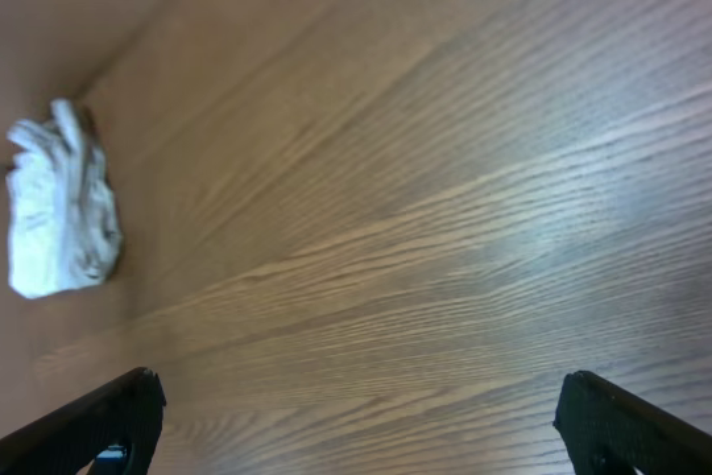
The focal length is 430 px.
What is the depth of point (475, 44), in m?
0.34
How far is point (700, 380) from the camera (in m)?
0.28
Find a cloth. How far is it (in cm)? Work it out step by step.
Location: (66, 236)
Edge pixels: (60, 99), (66, 289)
Span in pixels = sqrt((66 - 60)**2 + (289 - 99)**2) = 190 px
Physical span ~ 29.7 cm
Distance from the camera = focal length * physical span / span in pixels = 430 * 29.7 / 190 = 67.2 cm
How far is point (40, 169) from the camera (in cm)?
73.4
